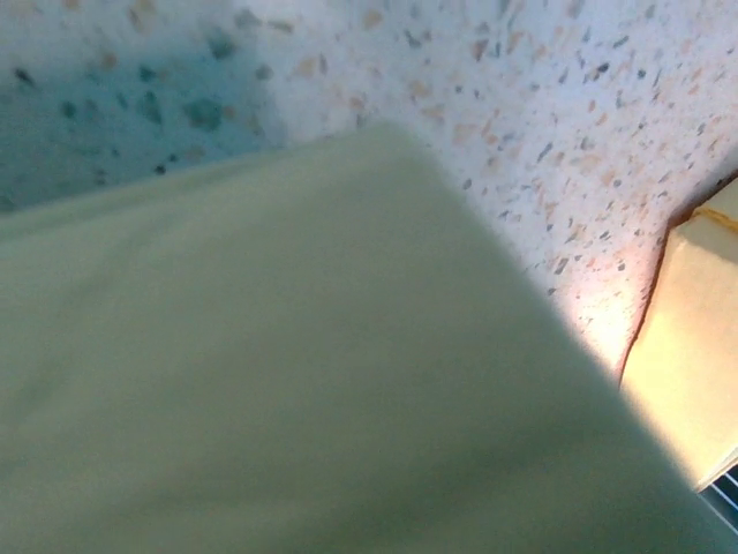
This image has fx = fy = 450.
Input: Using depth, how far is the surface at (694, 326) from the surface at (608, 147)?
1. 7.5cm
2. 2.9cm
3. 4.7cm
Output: 1.
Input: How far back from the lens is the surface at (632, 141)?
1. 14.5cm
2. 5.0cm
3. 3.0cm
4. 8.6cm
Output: 4.
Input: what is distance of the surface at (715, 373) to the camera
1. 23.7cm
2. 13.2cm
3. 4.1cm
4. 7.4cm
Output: 2.
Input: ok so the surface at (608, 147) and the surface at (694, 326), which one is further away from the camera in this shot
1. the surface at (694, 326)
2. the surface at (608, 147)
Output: 1.
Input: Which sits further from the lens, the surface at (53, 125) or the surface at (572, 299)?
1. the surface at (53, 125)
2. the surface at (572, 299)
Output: 2.
